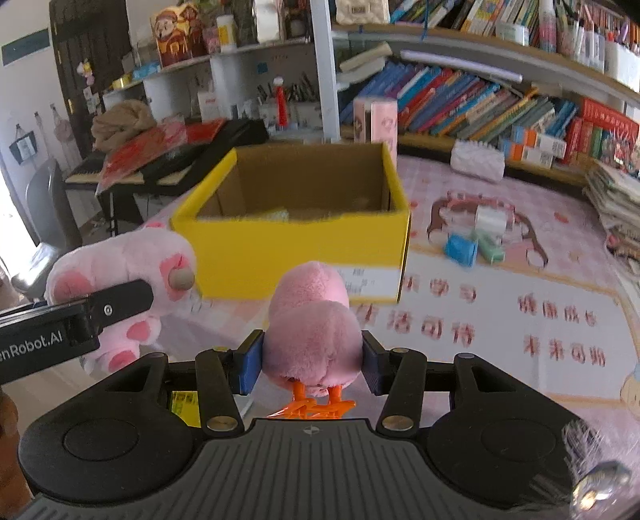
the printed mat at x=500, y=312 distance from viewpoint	29.7 cm
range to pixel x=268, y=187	47.8 cm
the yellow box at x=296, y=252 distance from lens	29.2 cm
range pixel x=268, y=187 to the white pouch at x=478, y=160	44.0 cm
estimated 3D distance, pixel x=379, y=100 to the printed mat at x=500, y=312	40.8 cm
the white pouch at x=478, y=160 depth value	53.3 cm
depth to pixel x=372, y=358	10.1 cm
